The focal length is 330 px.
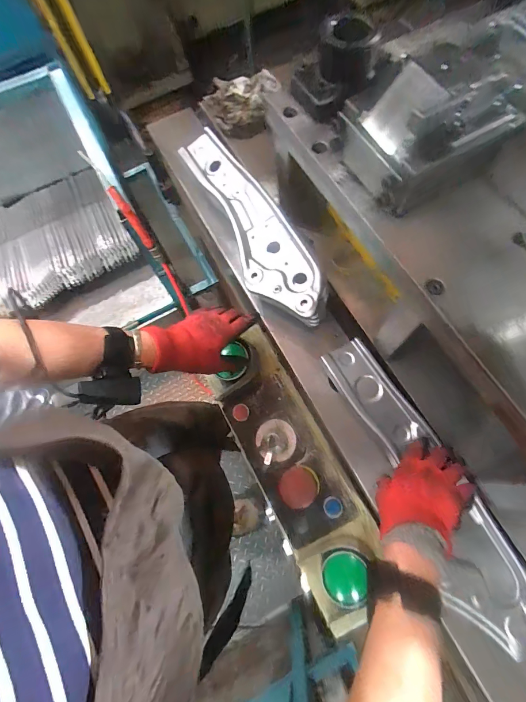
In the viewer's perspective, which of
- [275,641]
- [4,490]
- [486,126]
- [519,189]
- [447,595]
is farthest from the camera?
[275,641]

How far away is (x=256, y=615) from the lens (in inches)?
45.45

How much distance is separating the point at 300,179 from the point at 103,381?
0.410 m

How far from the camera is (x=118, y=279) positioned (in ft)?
3.802

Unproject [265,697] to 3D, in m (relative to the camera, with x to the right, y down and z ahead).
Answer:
(0.007, 0.818, 0.804)

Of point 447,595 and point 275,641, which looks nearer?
point 447,595

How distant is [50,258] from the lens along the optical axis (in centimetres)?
108.5

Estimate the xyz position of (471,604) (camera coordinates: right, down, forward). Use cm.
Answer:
(26.5, 32.1, 42.3)

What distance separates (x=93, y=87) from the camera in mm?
738

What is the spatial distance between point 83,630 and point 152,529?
62 millimetres

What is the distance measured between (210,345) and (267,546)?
1008 mm

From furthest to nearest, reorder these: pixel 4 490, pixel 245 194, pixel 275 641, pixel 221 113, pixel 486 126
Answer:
pixel 275 641 → pixel 221 113 → pixel 245 194 → pixel 486 126 → pixel 4 490

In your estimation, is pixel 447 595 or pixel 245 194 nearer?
pixel 447 595

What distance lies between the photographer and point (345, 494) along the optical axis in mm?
518

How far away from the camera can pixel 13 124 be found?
1.054 m

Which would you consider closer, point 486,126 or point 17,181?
point 486,126

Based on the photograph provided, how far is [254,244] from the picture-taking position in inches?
22.62

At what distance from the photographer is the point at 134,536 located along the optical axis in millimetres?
229

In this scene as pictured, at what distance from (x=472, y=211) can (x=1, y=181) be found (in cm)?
147.5

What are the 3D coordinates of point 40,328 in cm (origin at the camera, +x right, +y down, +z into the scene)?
(-25.3, -2.6, 38.7)

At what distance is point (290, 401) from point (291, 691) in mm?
711

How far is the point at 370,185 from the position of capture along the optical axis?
383 mm

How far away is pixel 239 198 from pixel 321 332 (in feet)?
0.959
